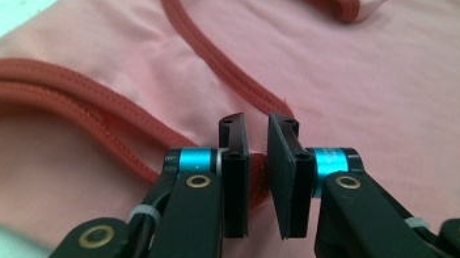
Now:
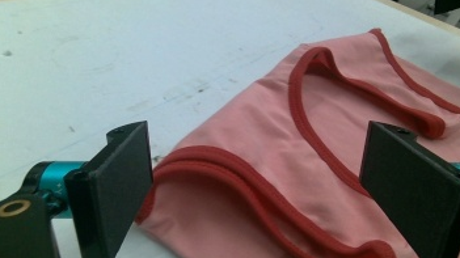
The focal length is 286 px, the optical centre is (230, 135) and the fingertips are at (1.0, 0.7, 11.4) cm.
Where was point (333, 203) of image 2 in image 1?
[210, 110]
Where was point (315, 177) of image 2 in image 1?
[187, 81]
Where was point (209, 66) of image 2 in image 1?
out of view
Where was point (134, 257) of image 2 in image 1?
out of view
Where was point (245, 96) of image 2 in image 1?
out of view
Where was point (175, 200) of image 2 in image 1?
out of view
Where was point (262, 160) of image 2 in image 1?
[118, 70]
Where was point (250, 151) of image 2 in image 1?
[88, 56]
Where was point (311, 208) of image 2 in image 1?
[185, 123]
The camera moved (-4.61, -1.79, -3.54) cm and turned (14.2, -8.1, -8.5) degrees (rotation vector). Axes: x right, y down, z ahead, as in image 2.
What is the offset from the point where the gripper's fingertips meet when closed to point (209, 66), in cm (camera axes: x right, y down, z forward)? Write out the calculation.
Same point in image 1: out of view, so can't triangulate
Depth ≈ 25.2 cm
Right of the camera = (x - centre x) × depth / focal length = (209 - 230) × 25.2 / 286 = -1.9 cm
Down from the camera = (y - centre y) × depth / focal length = (66 - 135) × 25.2 / 286 = -6.1 cm
From the fingertips = (right, down, depth) - fingertips = (-1.9, -6.1, 25.2) - (1.0, 0.7, 11.4) = (-2.9, -6.8, 13.8) cm
Between the fingers? no
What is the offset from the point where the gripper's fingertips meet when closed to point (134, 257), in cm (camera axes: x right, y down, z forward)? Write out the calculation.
Same point in image 1: out of view, so can't triangulate
Depth ≈ 13.1 cm
Right of the camera ≈ -4.5 cm
Down from the camera ≈ 5.7 cm
From the fingertips = (right, down, depth) - fingertips = (-4.5, 5.7, 13.1) - (1.0, 0.7, 11.4) = (-5.5, 5.0, 1.7) cm
Between the fingers? no
